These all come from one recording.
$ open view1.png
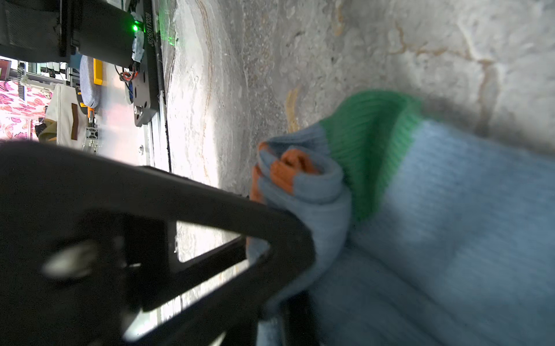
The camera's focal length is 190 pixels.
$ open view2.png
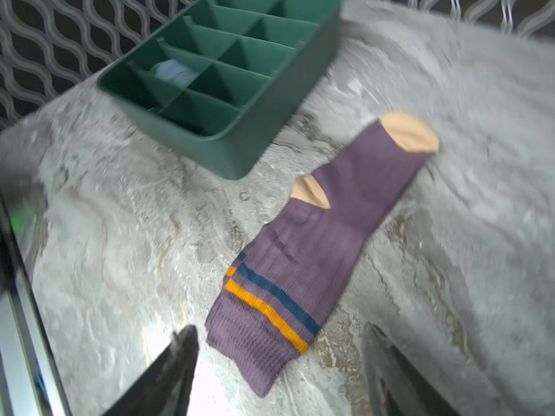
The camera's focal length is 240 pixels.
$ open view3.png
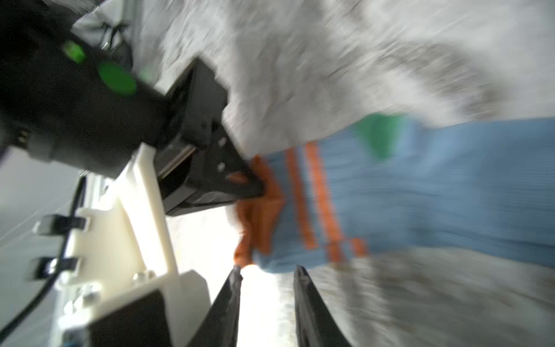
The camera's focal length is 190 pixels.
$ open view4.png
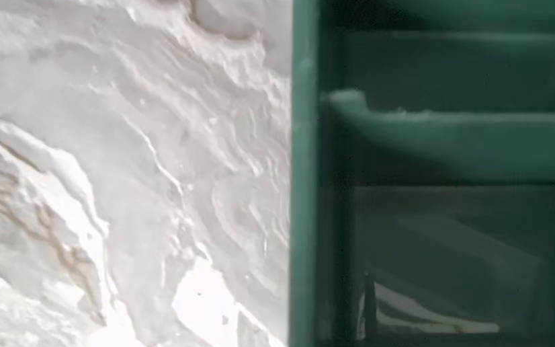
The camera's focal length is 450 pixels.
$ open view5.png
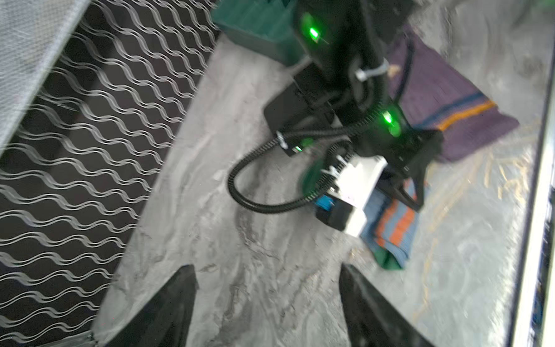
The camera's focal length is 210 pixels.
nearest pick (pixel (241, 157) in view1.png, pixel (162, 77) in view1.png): pixel (241, 157) in view1.png
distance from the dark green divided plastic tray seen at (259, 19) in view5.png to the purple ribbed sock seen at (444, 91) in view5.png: 16.9in
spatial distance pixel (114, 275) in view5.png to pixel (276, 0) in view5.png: 30.6in
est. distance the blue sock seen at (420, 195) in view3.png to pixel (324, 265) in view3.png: 3.7in
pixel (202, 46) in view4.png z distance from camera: 7.6in
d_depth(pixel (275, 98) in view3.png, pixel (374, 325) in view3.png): 3.6in
